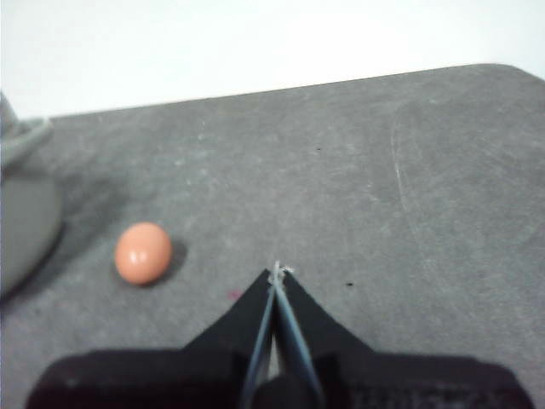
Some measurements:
| the surface at (234, 373)/the egg at (143, 252) closer to camera | The surface at (234, 373) |
| camera-nearest of the surface at (75, 383) and the surface at (174, 295) | The surface at (75, 383) |
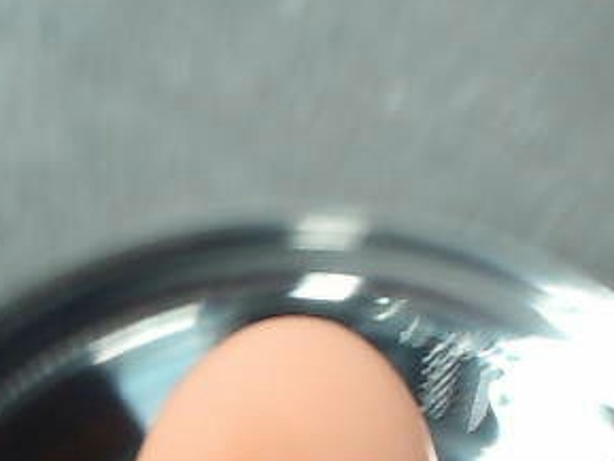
| the surface at (343, 94)/the surface at (266, 266) closer to camera | The surface at (266, 266) |
| camera-nearest of the surface at (517, 141) and the surface at (241, 423) | The surface at (241, 423) |
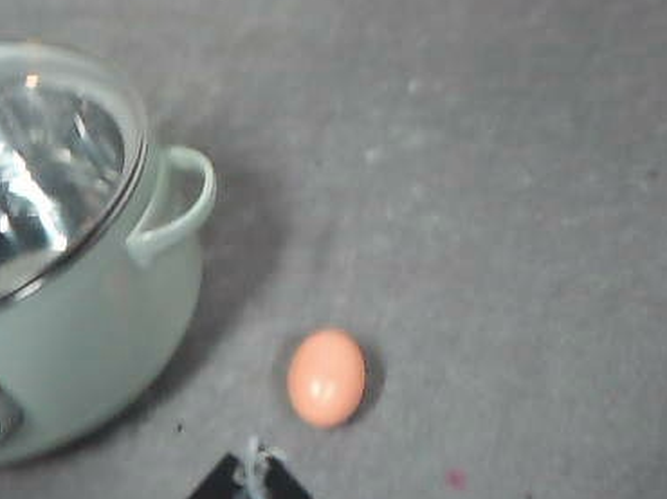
| the surface at (658, 172)/the egg at (325, 373) closer to camera | The egg at (325, 373) |
| camera-nearest of the surface at (592, 462) and the surface at (26, 208) | The surface at (592, 462) |
